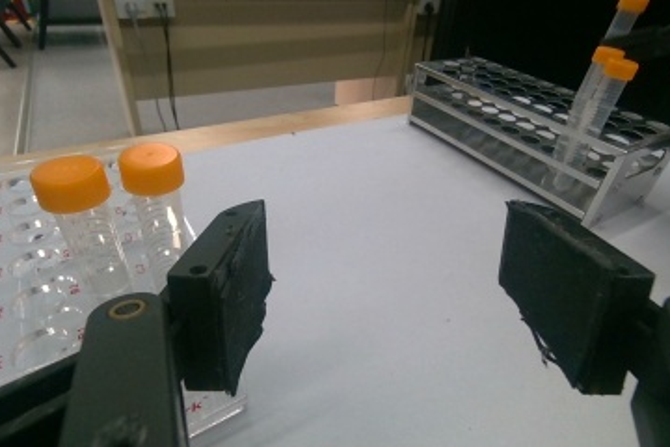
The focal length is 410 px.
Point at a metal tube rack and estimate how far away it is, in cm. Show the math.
Position in the image: (495, 110)
Opposite edges: (412, 98), (652, 184)
Size in pixels = √((652 − 412)² + (184 − 98)²) = 255 px
True size ≈ 25.5 cm
Depth = focal length × true size / size in pixels = 410 × 25.5 / 255 = 41.0 cm
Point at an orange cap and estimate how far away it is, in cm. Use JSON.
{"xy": [69, 179], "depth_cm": 12.7}
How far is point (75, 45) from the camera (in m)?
3.091
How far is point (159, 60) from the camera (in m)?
1.366
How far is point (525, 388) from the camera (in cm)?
21.7
